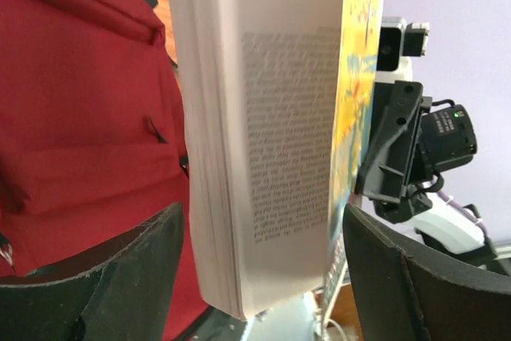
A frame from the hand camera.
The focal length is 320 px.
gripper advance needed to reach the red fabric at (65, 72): 188 millimeters
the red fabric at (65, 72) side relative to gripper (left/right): Left
